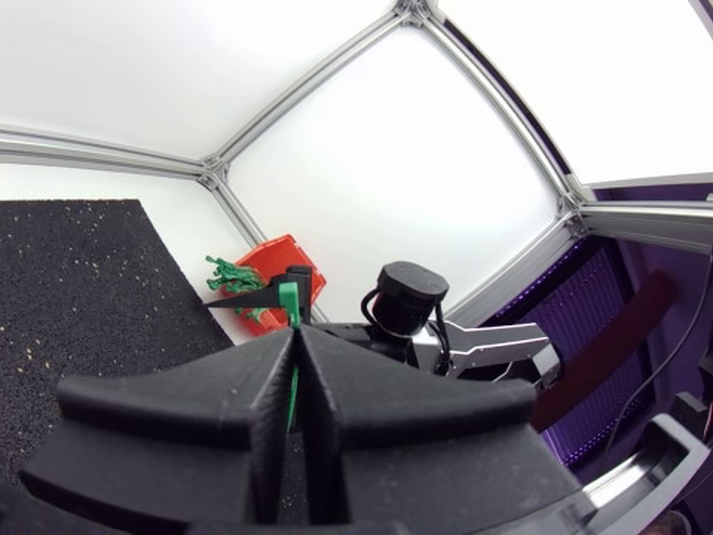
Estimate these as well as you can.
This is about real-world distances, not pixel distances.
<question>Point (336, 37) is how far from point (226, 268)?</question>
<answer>63.6 centimeters.</answer>
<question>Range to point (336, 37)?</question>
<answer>70.4 centimeters.</answer>
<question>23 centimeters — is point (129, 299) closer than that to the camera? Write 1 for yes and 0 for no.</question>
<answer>0</answer>
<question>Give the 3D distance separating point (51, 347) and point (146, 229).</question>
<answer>29.6 centimeters.</answer>
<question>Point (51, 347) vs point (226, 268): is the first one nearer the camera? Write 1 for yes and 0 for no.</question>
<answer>1</answer>
